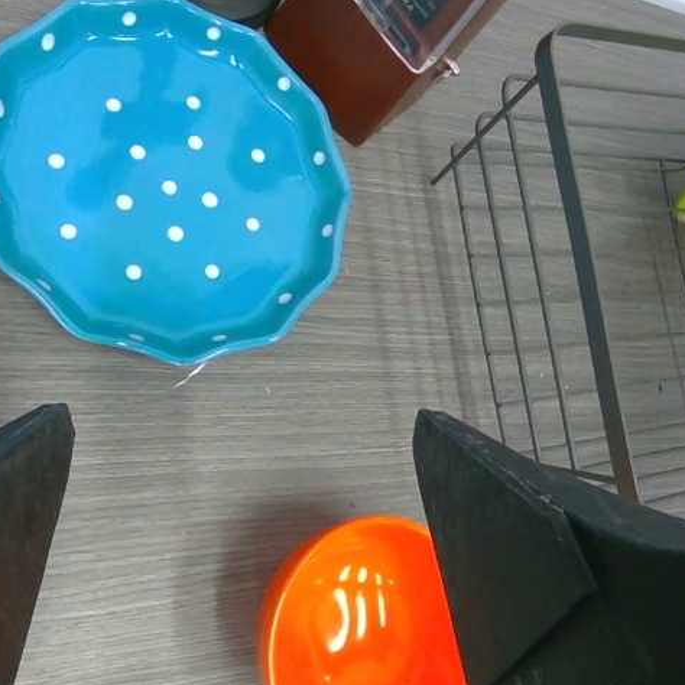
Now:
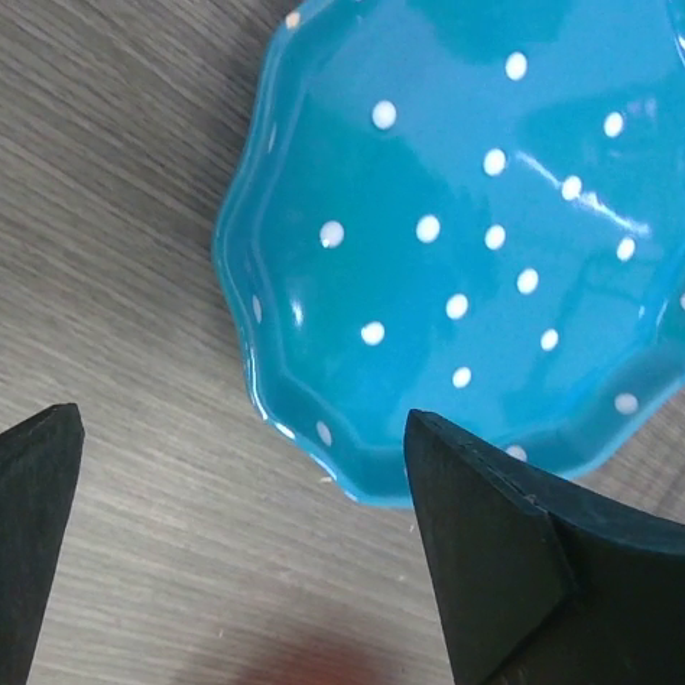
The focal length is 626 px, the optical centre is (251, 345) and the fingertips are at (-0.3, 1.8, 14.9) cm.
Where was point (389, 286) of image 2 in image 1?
[124, 242]
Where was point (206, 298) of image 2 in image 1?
[24, 307]
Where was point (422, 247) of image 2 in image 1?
[128, 213]
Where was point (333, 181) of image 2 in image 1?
[49, 204]
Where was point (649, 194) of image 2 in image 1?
[243, 120]
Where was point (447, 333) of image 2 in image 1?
[181, 250]
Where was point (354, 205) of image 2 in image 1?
[72, 210]
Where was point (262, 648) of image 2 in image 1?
[224, 532]
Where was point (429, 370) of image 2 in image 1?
[189, 276]
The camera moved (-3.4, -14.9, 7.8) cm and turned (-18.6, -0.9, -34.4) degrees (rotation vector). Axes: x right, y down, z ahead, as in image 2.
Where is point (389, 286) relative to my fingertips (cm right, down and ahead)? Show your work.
Same point in image 1: (124, 242)
Lens distortion: small
Corrected for the turn = (124, 242) rotated by (18.6, 0.9, 34.4) degrees = (273, -35)
Disparity in y = -35 - 286 = -321 px
Pixels from centre = -35 - 345 = -380 px
Depth = (focal length * move down - pixels from centre * move ahead) / disparity = (626 * (-14.9) - (-380) * 7.8) / (-321) = (-9327.4 - (-2964)) / (-321) = -6363.4 / (-321) = 19.8 cm
Right of the camera = (x - centre x) * depth / focal length = (389 - 251) * 19.8 / 626 = 4.4 cm
Down from the camera = (y - centre y) * depth / focal length = (286 - 345) * 19.8 / 626 = -1.9 cm
Offset = (right, down, depth) - fingertips = (4.4, -1.9, 19.8) - (-0.3, 1.8, 14.9) = (4.7, -3.7, 4.9) cm
Between the fingers? no
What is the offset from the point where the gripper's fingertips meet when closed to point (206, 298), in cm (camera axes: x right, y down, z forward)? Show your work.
Same point in image 1: (24, 307)
Lens distortion: small
Corrected for the turn = (24, 307) rotated by (18.6, 0.9, 34.4) degrees = (141, -33)
Disparity in y = -33 - 298 = -331 px
Pixels from centre = -33 - 345 = -378 px
Depth = (focal length * move down - pixels from centre * move ahead) / disparity = (626 * (-14.9) - (-378) * 7.8) / (-331) = (-9327.4 - (-2948.4)) / (-331) = -6379 / (-331) = 19.3 cm
Right of the camera = (x - centre x) * depth / focal length = (206 - 251) * 19.3 / 626 = -1.4 cm
Down from the camera = (y - centre y) * depth / focal length = (298 - 345) * 19.3 / 626 = -1.4 cm
Offset = (right, down, depth) - fingertips = (-1.4, -1.4, 19.3) - (-0.3, 1.8, 14.9) = (-1.1, -3.2, 4.4) cm
Between the fingers? no
